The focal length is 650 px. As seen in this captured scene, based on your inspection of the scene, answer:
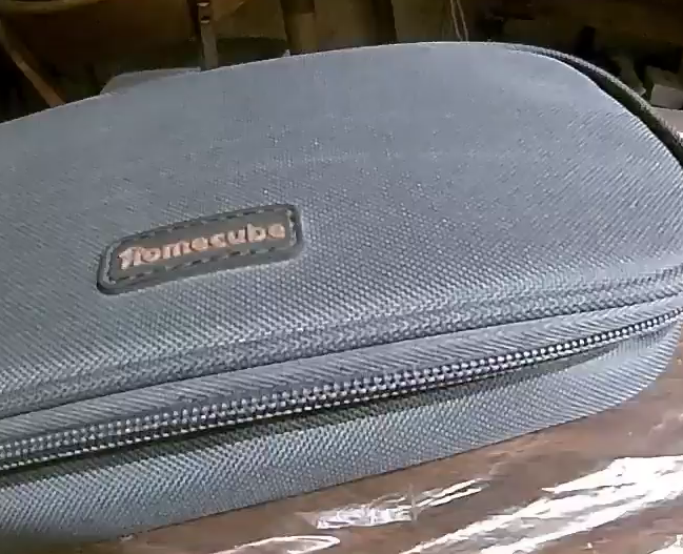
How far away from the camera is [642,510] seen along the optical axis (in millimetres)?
111

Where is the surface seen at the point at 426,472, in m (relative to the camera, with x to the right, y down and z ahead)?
(0.016, 0.038, 0.120)

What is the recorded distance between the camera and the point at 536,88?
0.153 metres

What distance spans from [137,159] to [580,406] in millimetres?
107

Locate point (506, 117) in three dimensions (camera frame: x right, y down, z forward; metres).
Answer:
(0.036, -0.038, 0.141)

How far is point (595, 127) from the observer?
140mm

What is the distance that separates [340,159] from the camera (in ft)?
0.424

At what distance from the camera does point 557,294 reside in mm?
104

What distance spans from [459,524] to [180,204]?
80 millimetres

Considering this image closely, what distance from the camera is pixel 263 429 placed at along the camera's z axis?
10.9cm

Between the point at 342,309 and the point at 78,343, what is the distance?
4.3 cm

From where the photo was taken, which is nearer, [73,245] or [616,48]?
[73,245]

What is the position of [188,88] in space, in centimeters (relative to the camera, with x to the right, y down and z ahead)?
(-3.9, -4.9, 15.8)

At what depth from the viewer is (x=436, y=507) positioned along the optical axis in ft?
0.378

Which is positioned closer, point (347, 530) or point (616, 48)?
point (347, 530)

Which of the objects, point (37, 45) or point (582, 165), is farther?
point (37, 45)

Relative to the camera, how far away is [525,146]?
0.132 metres

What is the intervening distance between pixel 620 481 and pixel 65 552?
0.113 m

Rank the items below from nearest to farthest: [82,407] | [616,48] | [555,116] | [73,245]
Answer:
[82,407] < [73,245] < [555,116] < [616,48]

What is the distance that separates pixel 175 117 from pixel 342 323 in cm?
7.8

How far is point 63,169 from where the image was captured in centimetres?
13.5

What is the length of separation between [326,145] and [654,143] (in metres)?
0.075

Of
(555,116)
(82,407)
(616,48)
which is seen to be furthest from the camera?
(616,48)
